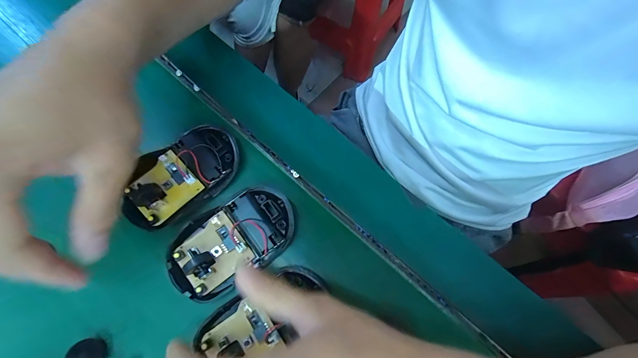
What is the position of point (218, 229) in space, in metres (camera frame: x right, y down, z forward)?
(-0.077, 0.039, 0.214)

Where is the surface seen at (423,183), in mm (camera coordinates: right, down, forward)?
(135, 6, 361)

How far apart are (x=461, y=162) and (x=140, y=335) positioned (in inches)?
13.44

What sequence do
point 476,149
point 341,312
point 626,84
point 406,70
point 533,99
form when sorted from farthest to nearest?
1. point 406,70
2. point 476,149
3. point 533,99
4. point 626,84
5. point 341,312

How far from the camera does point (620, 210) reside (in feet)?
1.525

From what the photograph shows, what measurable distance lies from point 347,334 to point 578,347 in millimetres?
186

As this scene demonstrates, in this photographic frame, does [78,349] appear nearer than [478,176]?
Yes

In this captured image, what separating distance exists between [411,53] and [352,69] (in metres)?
0.874

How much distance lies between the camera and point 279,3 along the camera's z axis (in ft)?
2.001

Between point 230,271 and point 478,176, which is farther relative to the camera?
point 478,176

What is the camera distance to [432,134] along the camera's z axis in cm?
32.2

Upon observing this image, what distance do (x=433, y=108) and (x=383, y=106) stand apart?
0.272ft

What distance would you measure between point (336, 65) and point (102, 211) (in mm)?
1144

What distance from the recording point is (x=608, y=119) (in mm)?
190

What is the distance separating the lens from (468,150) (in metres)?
0.309

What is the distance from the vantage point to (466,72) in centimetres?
25.7

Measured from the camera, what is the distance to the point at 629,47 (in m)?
0.164

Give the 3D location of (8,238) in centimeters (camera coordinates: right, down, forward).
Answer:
(-14.2, 2.7, 12.7)

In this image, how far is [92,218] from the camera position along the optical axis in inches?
5.99

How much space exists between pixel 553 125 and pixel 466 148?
0.092m

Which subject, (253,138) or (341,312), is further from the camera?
(253,138)

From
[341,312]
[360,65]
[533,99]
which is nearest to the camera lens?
[341,312]

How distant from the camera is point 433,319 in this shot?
21.8 cm
